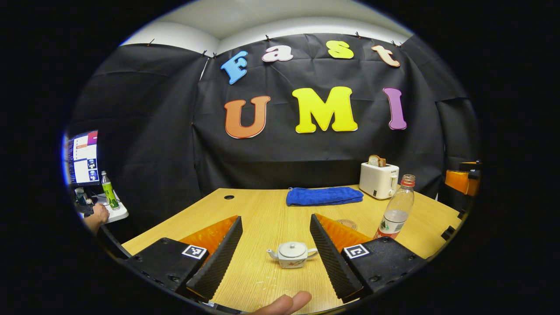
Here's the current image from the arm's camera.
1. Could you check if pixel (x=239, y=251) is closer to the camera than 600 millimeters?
Yes
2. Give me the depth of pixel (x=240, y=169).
About 804 millimeters
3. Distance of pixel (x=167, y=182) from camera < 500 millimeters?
No
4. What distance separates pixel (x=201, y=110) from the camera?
About 817 millimeters
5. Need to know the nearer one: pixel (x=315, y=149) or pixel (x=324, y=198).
Pixel (x=324, y=198)
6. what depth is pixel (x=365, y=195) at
About 557 millimeters
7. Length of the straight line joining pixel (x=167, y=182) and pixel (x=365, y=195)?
About 1100 millimeters
